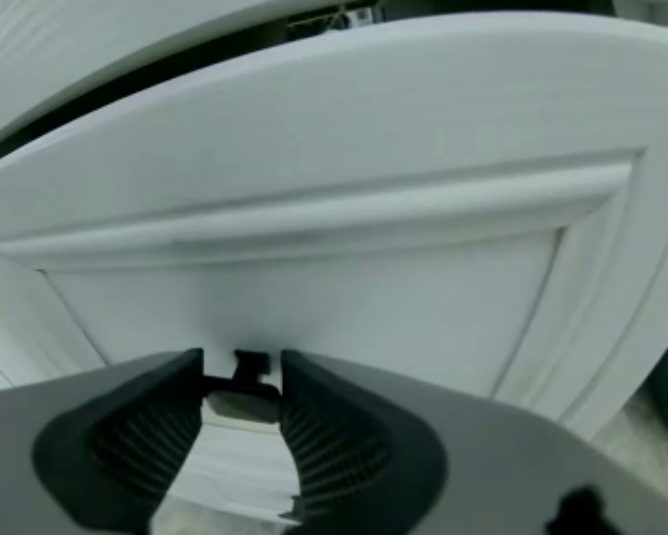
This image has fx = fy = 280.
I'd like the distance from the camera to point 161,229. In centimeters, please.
7.2 centimeters.
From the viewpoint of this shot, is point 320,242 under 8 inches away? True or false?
True.
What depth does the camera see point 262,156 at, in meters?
0.057 meters.
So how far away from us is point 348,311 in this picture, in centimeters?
9.1 centimeters.
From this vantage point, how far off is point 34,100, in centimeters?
4.0 centimeters.
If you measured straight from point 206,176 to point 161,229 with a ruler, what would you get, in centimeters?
2.7 centimeters.
